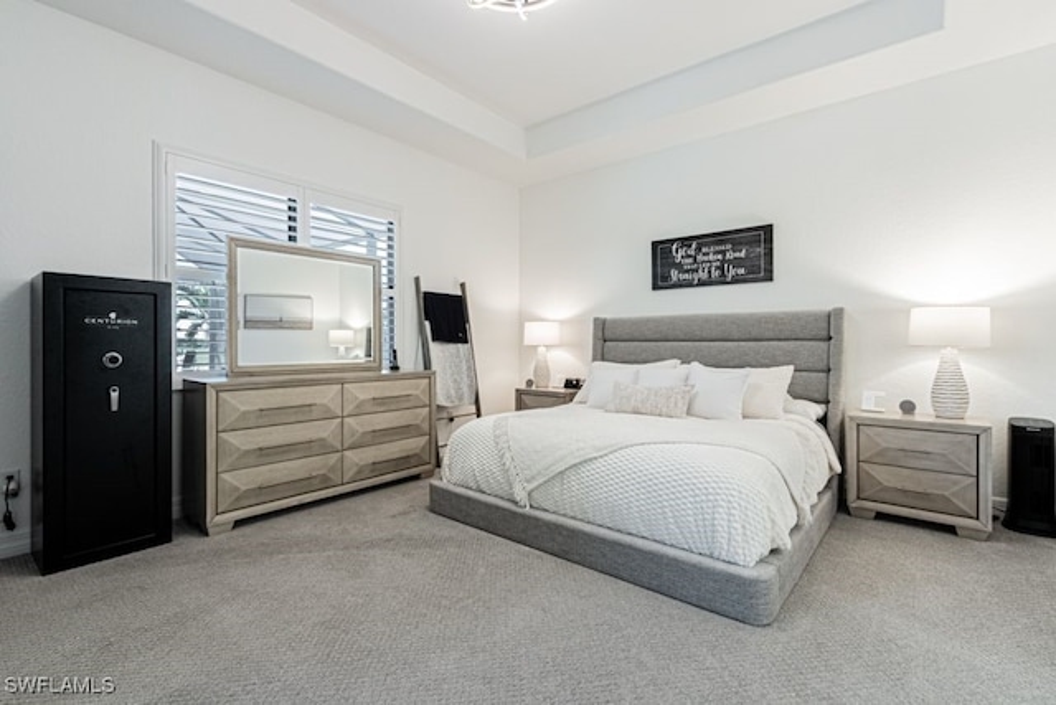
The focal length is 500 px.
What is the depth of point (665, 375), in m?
3.61
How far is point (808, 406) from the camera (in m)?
3.42
